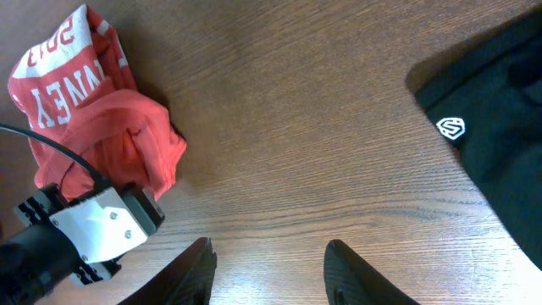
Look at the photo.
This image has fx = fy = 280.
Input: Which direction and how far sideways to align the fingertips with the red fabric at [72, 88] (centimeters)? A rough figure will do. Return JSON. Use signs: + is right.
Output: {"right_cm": -21}
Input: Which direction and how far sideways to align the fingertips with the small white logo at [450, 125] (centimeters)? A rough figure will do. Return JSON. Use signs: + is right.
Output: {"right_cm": 13}
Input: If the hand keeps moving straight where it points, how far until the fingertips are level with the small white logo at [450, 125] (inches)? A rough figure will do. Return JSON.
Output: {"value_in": 4}
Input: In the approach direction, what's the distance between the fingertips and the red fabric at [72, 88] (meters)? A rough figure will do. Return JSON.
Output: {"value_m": 0.21}
